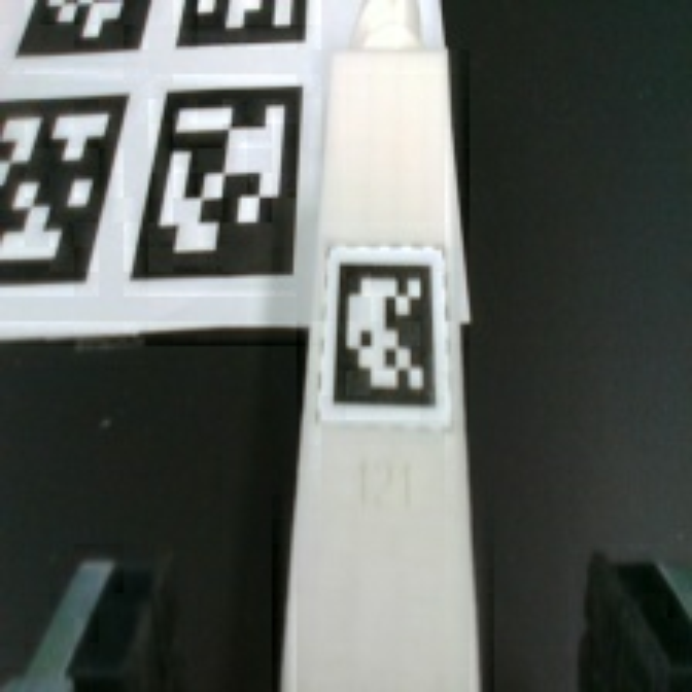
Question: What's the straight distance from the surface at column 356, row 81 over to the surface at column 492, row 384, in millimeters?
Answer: 58 mm.

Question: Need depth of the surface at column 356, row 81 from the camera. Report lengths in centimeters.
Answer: 12.9 cm.

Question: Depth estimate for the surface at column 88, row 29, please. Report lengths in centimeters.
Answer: 18.9 cm.

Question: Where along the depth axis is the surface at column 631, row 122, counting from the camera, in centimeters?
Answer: 16.1 cm.

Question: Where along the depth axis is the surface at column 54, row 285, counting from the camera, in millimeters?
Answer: 146 mm.

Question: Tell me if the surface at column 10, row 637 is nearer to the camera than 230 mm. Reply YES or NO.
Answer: YES.

